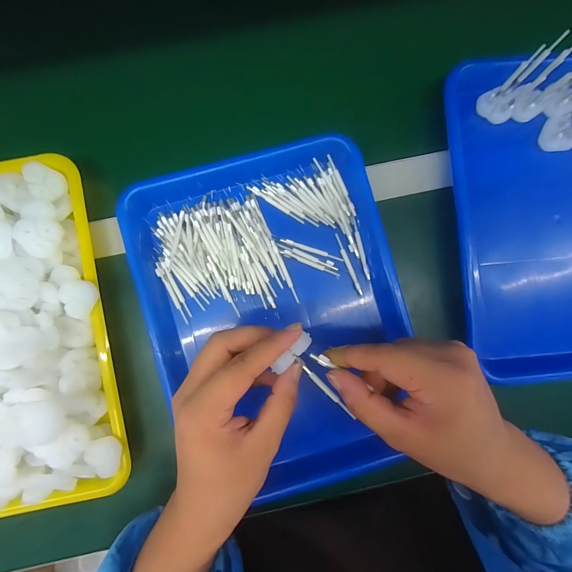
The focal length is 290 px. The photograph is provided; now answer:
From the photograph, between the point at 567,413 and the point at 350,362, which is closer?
the point at 350,362

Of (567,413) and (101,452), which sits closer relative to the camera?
(101,452)

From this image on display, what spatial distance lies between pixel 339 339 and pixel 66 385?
26.9 cm

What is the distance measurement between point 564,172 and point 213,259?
15.60 inches

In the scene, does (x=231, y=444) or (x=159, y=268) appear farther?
(x=159, y=268)

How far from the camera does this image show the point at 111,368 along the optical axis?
287mm

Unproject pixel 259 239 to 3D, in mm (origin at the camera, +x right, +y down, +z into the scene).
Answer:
(-27, -47, 300)

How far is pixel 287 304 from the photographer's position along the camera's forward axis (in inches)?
12.25

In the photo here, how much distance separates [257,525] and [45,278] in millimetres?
319

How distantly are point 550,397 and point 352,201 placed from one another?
1.073 feet

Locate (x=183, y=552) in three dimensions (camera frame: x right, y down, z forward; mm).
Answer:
(-70, 182, 200)

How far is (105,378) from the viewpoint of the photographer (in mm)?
282

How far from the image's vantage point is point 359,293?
1.027ft

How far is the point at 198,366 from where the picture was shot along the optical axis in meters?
0.212

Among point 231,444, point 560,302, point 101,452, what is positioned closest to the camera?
point 231,444

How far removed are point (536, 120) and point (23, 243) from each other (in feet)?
1.742

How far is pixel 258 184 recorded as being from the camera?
30.9 centimetres

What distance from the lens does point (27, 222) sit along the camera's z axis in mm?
269

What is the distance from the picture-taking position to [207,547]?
0.201m

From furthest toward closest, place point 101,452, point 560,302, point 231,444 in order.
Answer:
point 560,302 > point 101,452 > point 231,444

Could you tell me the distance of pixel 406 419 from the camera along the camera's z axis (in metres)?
0.196

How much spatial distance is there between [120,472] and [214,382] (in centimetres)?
17.9

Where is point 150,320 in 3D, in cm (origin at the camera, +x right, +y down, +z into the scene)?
(-13.2, 3.4, 28.6)
